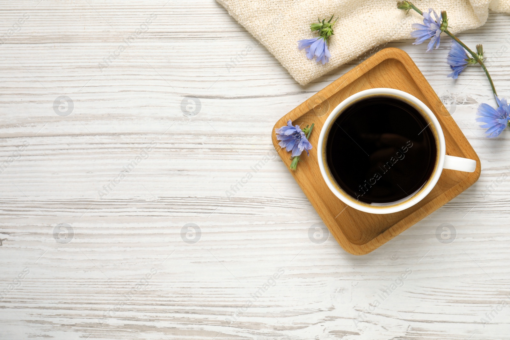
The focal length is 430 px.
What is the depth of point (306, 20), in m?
0.351
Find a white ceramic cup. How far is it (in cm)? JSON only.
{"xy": [433, 177], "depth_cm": 28.1}
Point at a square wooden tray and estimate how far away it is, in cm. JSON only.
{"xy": [309, 171], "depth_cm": 33.9}
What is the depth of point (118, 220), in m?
0.382
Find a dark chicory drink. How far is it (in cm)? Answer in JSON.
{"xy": [380, 150], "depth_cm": 29.7}
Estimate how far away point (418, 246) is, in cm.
36.2
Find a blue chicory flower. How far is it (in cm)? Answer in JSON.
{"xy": [428, 30], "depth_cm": 33.5}
